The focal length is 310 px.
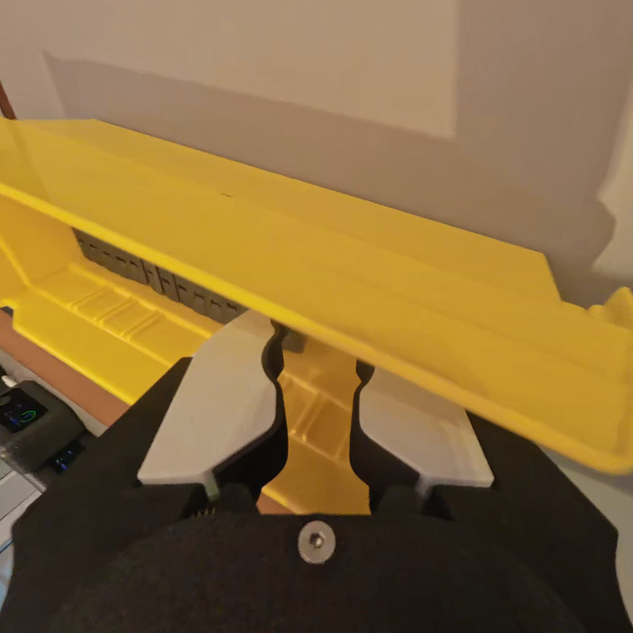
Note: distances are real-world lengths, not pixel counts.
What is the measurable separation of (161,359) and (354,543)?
15.5 cm

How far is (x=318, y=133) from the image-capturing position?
0.14 m

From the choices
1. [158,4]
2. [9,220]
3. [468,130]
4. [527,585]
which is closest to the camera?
[527,585]

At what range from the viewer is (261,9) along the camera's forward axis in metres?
0.13

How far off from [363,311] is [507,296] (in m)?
0.04

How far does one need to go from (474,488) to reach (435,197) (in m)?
0.11

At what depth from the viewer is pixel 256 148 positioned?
0.536 feet

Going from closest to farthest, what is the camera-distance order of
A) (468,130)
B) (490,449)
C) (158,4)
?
(490,449) < (468,130) < (158,4)

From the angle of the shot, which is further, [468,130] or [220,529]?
[468,130]

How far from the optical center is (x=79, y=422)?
1.071 ft

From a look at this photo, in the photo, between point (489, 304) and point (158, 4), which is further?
point (158, 4)

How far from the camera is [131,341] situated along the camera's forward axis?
18.0 centimetres

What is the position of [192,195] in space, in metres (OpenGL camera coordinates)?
(-0.044, 0.043, -0.114)

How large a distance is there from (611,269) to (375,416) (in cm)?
11.4

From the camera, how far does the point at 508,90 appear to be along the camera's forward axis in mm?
106

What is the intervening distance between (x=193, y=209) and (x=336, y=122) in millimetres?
76

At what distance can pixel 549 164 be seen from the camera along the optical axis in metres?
0.11

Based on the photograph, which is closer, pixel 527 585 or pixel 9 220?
pixel 527 585

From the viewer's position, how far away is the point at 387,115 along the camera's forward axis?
12.7cm

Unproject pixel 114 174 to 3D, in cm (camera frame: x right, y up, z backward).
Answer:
(-7.5, 5.2, -11.9)

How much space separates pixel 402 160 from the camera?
0.436 feet

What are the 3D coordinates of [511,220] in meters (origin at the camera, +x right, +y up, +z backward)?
(0.077, 0.038, -0.125)

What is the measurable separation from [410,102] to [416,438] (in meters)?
0.12
